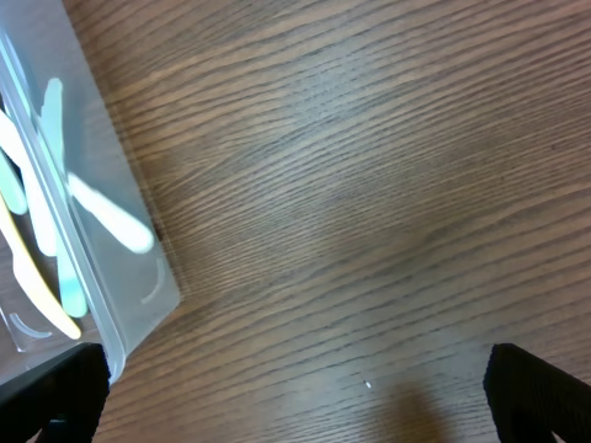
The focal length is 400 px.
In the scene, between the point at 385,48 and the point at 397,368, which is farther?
the point at 397,368

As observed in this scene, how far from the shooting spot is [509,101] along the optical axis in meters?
0.241

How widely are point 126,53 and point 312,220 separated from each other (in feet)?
0.577

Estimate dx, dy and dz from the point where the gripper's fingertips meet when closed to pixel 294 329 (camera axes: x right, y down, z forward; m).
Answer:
(0.001, 0.043, 0.192)

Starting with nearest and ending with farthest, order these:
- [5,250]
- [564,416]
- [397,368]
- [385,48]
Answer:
[564,416] → [385,48] → [397,368] → [5,250]

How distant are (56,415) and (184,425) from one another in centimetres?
26.9

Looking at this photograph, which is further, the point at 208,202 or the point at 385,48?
the point at 208,202

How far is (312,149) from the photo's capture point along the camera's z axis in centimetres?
26.5

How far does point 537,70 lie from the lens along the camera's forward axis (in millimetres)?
235

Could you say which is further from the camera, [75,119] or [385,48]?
[75,119]

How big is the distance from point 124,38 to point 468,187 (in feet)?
0.831

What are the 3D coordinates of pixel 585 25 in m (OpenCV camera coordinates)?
(0.166, -0.112, 0.228)

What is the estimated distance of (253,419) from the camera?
303 millimetres

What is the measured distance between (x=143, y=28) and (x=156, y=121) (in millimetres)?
63

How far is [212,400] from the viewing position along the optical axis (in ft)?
1.007

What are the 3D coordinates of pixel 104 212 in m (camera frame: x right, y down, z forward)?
(-0.139, -0.007, 0.287)

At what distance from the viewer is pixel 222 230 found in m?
0.285

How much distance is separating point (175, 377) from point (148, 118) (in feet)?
0.646

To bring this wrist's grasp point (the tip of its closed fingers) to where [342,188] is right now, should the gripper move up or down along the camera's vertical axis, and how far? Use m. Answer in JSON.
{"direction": "up", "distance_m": 0.056}

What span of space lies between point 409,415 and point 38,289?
0.293 metres

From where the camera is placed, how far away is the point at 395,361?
277mm

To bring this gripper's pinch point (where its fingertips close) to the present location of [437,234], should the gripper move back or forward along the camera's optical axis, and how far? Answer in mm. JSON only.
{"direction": "forward", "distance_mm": 165}

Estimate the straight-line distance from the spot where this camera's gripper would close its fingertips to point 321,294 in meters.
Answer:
0.186

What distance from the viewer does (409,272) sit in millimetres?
266

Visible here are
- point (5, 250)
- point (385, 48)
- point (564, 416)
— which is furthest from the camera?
point (5, 250)

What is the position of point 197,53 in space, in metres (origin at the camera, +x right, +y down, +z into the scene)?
(-0.066, -0.114, 0.269)

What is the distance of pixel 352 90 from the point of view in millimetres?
255
